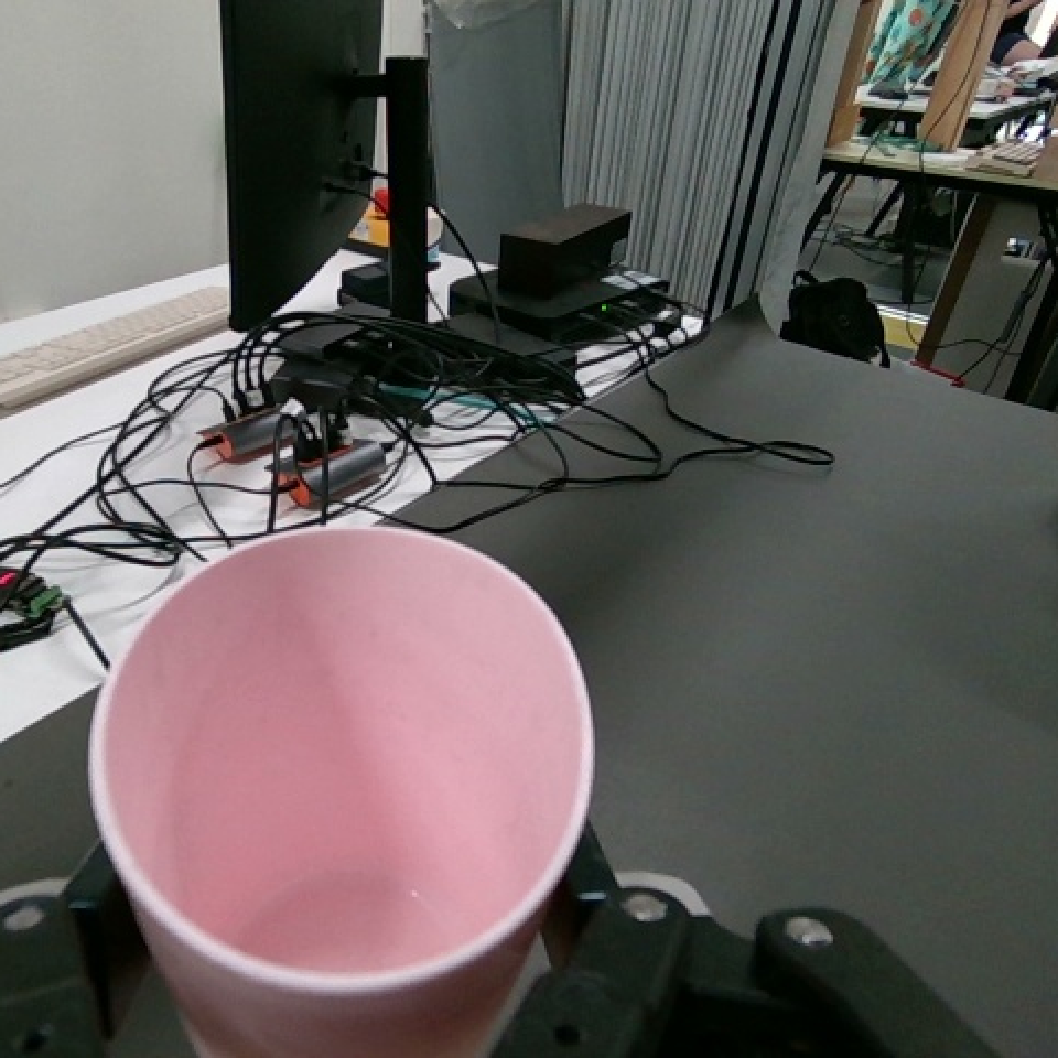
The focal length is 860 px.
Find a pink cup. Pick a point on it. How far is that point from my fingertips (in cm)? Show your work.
Where the fingertips would meet: pixel (356, 861), depth ≈ 16.4 cm
Pink cup: pixel (342, 739), depth ≈ 16.2 cm
Forward = object depth - fingertip depth = 16.2 - 16.4 = -0.2 cm
Right of the fingertips ≈ -0.2 cm
Down from the fingertips ≈ -2.4 cm
Distance = sqrt(forward^2 + right^2 + down^2) = sqrt((-0.2)^2 + (-0.2)^2 + (-2.4)^2) = 2.4 cm
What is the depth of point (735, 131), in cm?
105.5
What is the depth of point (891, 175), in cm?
227.3
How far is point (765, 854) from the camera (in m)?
0.462
